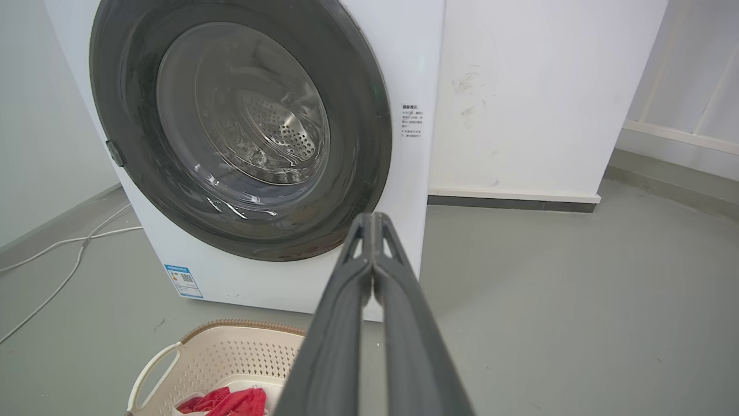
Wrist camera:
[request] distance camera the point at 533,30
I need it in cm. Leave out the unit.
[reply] 81.7
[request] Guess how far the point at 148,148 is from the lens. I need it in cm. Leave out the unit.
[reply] 49.5
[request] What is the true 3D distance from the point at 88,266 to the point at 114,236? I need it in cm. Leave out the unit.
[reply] 16.9
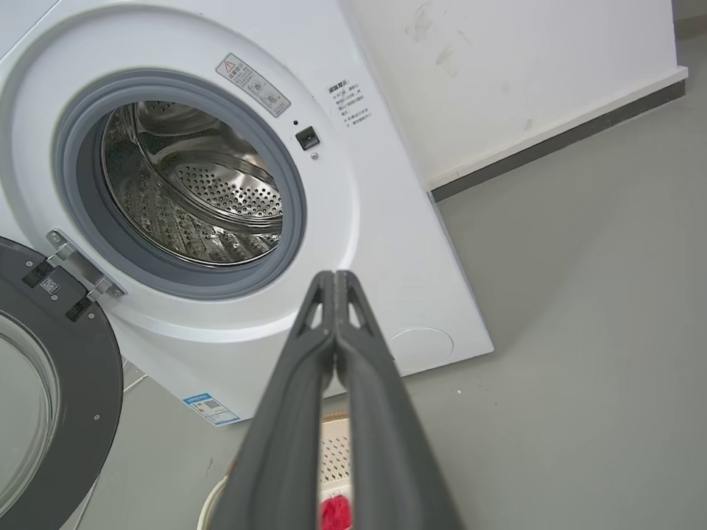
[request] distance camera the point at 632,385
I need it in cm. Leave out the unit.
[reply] 53.8
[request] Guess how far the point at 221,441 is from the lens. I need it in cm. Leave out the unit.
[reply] 81.5
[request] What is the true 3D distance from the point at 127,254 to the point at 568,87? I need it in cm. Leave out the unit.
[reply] 106.7
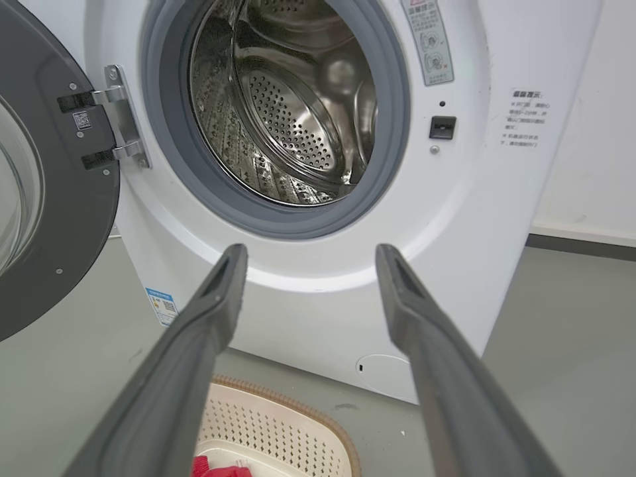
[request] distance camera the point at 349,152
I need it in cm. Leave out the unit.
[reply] 78.3
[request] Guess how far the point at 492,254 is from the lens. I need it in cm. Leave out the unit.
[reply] 36.5
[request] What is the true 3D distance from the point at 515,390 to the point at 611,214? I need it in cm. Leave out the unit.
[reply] 56.6
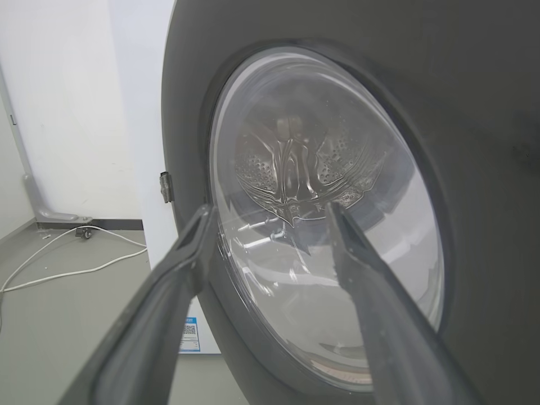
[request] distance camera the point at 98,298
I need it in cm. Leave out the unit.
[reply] 85.0
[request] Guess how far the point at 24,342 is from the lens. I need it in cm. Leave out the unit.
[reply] 70.3
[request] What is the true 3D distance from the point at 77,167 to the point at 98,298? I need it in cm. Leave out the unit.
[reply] 53.4
